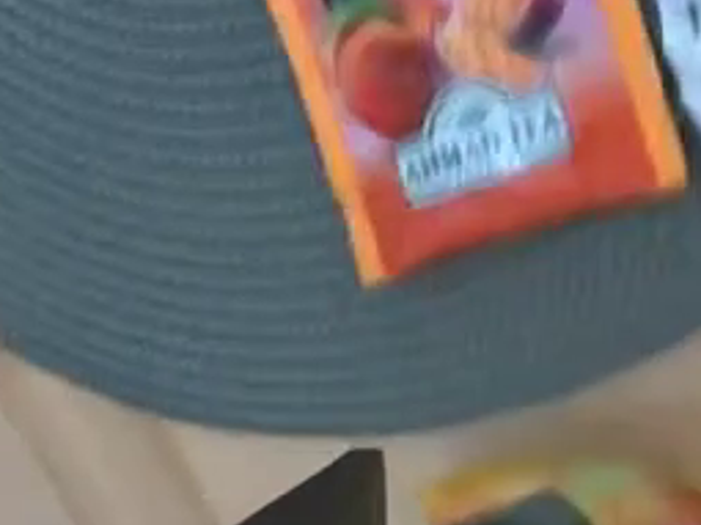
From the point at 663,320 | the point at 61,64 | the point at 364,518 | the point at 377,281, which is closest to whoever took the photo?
the point at 364,518

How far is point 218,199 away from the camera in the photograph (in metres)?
0.20

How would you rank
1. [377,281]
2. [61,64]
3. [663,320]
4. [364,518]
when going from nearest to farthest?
1. [364,518]
2. [663,320]
3. [377,281]
4. [61,64]

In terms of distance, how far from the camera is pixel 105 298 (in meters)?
0.22

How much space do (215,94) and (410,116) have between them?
0.159ft

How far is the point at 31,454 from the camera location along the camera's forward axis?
251 mm

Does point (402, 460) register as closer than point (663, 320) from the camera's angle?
No

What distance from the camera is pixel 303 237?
0.621 feet

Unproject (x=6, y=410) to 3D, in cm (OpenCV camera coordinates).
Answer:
(-9.0, 4.0, 25.2)

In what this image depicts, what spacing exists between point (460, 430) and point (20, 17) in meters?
0.14

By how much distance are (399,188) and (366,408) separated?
0.162 feet

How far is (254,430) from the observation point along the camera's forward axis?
207 mm

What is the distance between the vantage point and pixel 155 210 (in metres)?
0.21

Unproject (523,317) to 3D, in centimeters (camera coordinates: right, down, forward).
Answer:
(3.3, 1.0, 16.5)

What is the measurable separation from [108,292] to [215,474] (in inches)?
1.96

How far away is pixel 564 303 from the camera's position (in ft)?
0.53

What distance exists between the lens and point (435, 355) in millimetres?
177

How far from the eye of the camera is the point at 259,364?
0.663 ft

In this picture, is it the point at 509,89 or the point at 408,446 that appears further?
the point at 408,446

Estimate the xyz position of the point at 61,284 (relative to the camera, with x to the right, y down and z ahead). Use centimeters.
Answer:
(-6.8, 0.6, 22.9)

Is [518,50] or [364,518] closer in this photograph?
[364,518]

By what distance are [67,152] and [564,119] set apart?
0.12 m

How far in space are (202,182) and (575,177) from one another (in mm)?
85
